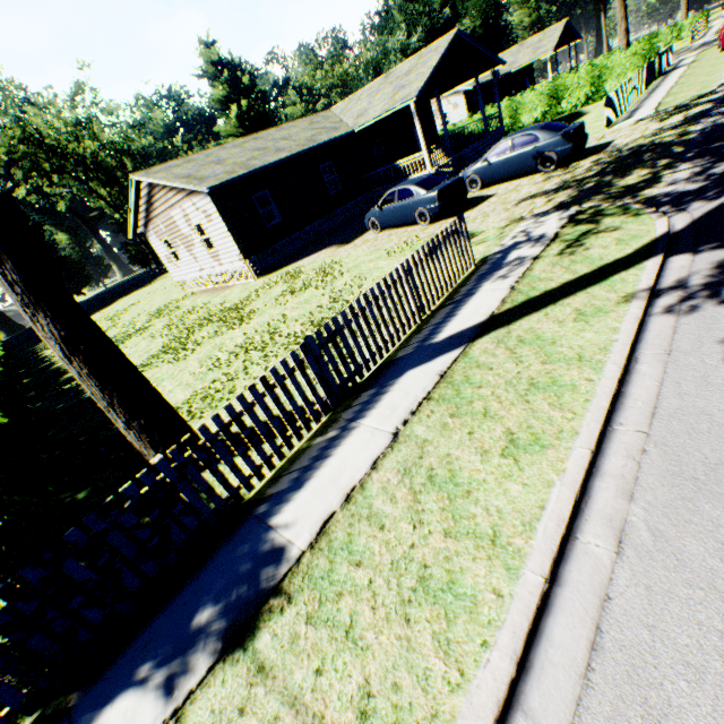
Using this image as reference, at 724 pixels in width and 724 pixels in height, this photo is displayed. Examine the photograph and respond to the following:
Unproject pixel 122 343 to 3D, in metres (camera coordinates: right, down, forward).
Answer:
(-12.00, -0.94, 18.16)

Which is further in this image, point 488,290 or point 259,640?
point 488,290

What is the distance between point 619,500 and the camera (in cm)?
312

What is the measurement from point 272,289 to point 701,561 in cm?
1501

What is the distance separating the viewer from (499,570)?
9.55 feet

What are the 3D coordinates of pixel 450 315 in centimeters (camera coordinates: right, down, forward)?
(170, -90, 693)

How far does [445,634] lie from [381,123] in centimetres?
2759

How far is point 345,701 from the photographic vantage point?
2.59 m

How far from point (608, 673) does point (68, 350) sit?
251 inches

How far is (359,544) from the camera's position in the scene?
3.59 m

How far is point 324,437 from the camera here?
5.27m

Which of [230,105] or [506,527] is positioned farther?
[230,105]

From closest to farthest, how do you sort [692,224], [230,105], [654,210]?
[692,224], [654,210], [230,105]

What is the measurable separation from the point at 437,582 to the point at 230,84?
221 feet

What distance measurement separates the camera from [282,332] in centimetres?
1020

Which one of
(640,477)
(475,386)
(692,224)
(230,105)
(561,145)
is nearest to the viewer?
(640,477)

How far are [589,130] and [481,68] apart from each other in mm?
9412

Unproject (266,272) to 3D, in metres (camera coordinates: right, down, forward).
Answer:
(-4.98, -4.69, 18.88)

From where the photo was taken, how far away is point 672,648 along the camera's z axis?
227 cm

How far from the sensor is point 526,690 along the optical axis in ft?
7.78

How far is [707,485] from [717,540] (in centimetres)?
48

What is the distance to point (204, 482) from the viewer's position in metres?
4.45

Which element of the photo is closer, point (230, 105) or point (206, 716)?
point (206, 716)
